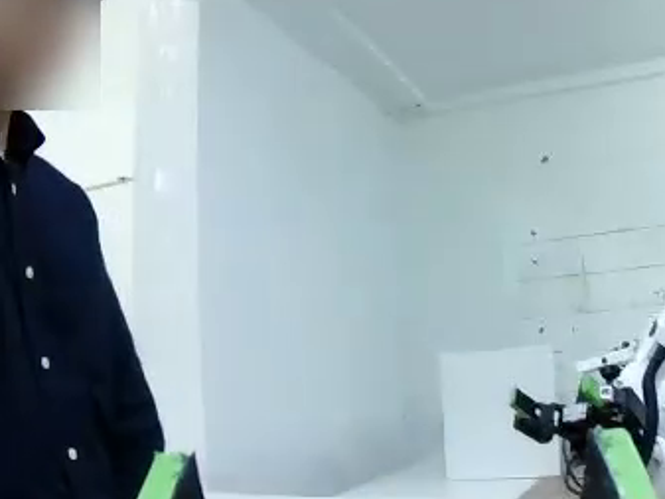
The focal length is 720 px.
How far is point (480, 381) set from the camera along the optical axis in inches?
89.81

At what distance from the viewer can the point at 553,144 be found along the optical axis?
319.8 cm

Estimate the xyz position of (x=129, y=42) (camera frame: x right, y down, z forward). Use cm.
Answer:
(-66.5, -67.5, 220.9)

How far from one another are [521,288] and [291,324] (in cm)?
127.7

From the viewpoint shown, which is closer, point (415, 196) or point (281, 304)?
point (281, 304)

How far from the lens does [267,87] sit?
2.54 metres

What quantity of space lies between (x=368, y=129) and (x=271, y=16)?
2.624 ft

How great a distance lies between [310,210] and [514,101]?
1271 millimetres

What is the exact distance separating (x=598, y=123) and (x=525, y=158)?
38.5cm

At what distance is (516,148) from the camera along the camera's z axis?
3.28m

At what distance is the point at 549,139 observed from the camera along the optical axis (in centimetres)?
321.3

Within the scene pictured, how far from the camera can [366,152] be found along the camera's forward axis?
316.1 cm

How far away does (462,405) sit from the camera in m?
2.30

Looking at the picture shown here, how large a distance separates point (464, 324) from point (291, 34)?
155.4 cm

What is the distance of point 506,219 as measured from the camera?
3.27 m

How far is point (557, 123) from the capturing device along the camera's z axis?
10.501ft

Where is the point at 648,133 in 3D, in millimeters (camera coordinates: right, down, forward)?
(1427, -521, 2993)

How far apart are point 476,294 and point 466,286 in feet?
0.20

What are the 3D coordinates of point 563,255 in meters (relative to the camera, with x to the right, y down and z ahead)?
(1.042, 0.030, 3.119)

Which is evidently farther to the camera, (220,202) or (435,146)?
(435,146)
